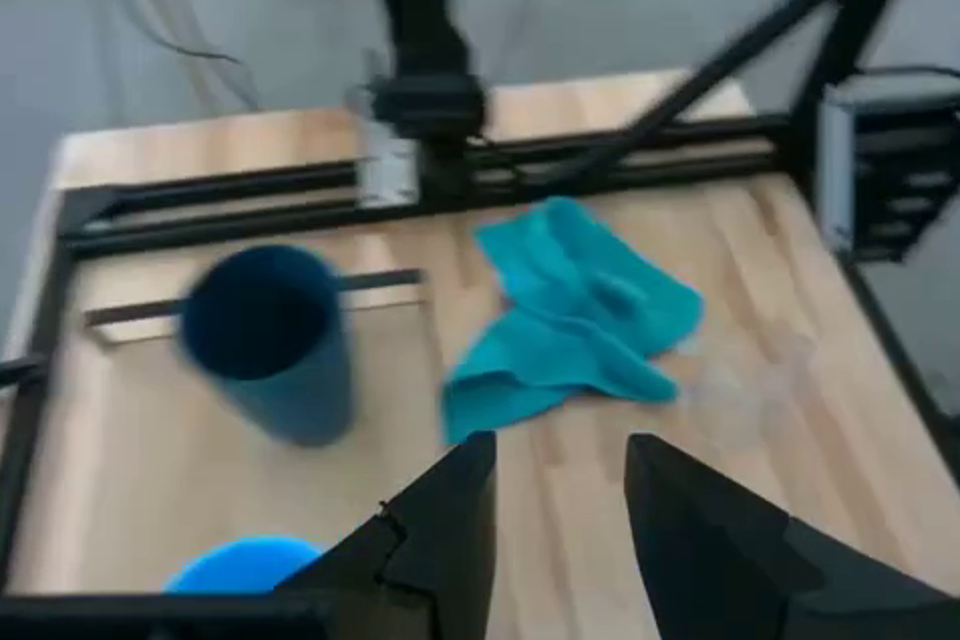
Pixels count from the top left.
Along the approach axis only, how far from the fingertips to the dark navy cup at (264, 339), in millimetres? About 257 mm
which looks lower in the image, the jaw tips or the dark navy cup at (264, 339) The jaw tips
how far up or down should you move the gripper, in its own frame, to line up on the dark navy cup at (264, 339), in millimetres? Down by 68 mm
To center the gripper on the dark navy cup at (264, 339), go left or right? Left
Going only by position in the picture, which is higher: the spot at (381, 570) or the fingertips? The fingertips
